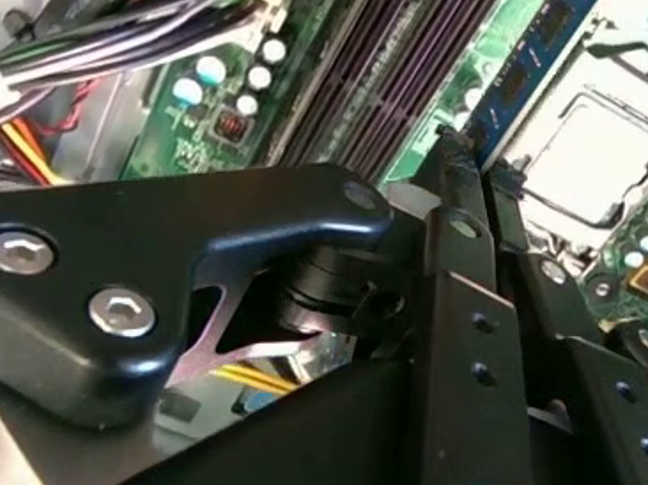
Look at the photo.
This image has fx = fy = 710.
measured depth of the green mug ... green mug not visible
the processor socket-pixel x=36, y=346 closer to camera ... pixel x=36, y=346
